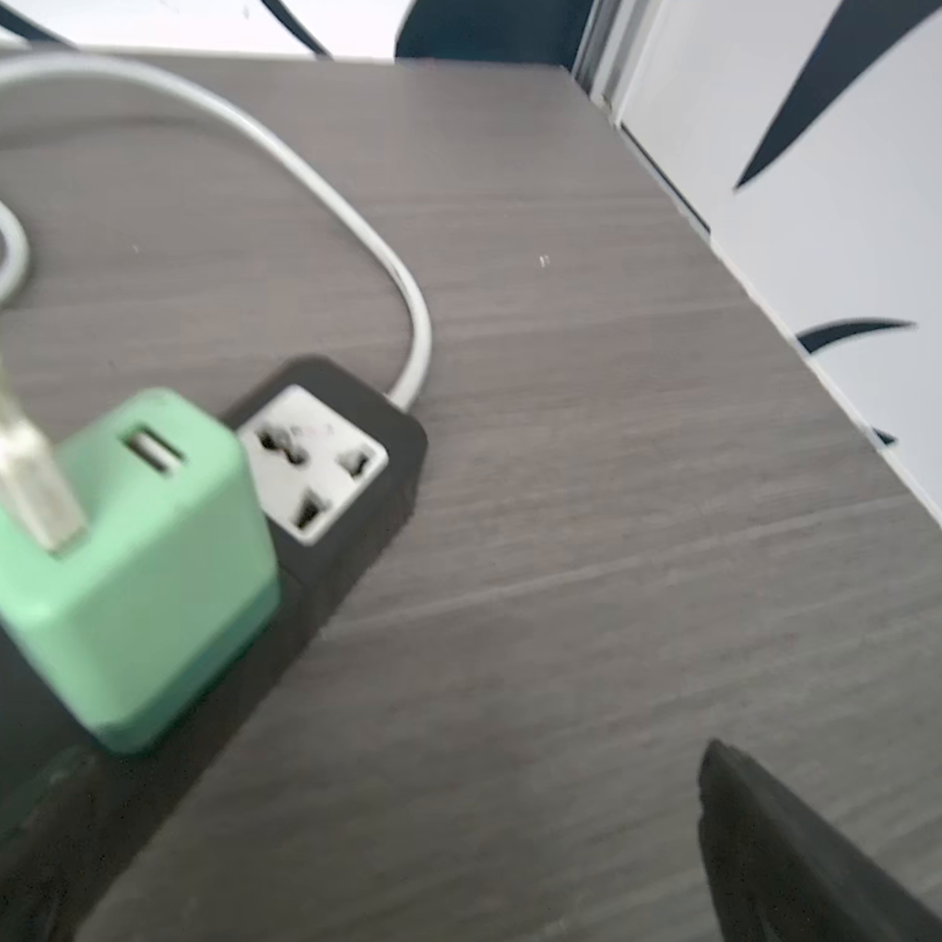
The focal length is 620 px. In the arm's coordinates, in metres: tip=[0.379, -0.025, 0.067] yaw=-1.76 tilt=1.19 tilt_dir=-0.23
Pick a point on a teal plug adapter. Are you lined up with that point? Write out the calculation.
Teal plug adapter: at (128, 616)
Where the gripper would land if lowered straight down: (386, 849)
Offset right in the picture ~ -0.046 m
Offset up in the picture ~ 0.018 m
Picture right, in the arm's axes = (cos(yaw), sin(yaw)) = (cos(-1.76), sin(-1.76)) = (-0.188, -0.982)
Picture up, in the arm's axes = (-sin(yaw), cos(yaw)) = (0.982, -0.188)
Move = offset right * picture right + offset up * picture up = -0.046 * (-0.188, -0.982) + 0.018 * (0.982, -0.188) = (0.026, 0.042) m
Goal = tip + move = (0.379, -0.025) + (0.026, 0.042) = (0.405, 0.017) m
Length of the move = sqrt(0.026**2 + 0.042**2) = 0.049 m
Lined up (within 0.02 m)? 0.049 >= 0.02, so no
